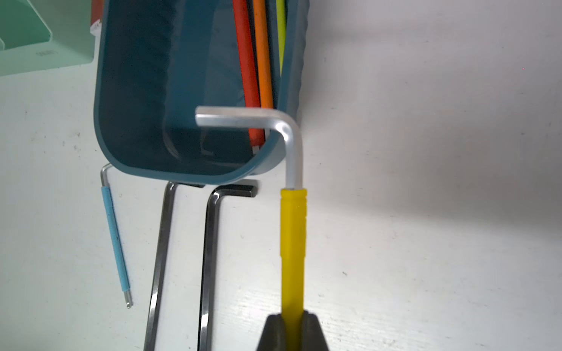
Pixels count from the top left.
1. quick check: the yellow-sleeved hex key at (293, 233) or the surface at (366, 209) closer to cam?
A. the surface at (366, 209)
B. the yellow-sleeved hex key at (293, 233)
B.
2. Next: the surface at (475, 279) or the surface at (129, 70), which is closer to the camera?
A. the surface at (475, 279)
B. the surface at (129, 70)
A.
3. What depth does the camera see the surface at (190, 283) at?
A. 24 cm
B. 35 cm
A.
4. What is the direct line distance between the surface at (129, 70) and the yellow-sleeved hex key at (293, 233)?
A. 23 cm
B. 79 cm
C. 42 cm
A.
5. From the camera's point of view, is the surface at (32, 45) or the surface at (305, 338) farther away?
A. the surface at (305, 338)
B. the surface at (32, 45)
B.
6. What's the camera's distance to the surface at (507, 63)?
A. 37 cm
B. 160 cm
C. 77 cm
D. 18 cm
D.
